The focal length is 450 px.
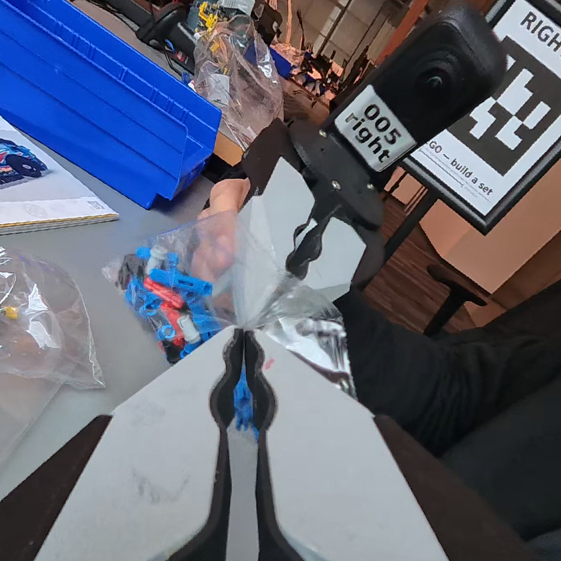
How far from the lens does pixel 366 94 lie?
0.263 meters

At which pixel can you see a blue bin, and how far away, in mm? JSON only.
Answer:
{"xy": [57, 70], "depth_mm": 477}

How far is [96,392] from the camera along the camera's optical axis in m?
0.259

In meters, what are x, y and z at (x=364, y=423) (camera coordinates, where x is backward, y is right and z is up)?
(-0.090, 0.017, -0.030)

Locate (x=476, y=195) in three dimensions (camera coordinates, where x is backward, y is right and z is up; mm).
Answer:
(-883, 343, 135)

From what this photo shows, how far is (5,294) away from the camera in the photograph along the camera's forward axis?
0.218m

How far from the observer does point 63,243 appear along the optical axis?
1.231 feet

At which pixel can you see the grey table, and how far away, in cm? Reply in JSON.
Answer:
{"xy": [86, 244], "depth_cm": 39.6}

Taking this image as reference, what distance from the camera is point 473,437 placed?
0.990 feet

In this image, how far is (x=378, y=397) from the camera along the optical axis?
0.367 meters

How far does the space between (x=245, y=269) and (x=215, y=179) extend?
24.94 inches

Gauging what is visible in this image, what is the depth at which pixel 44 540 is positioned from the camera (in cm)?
6.0

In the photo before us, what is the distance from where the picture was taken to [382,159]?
28.0 cm
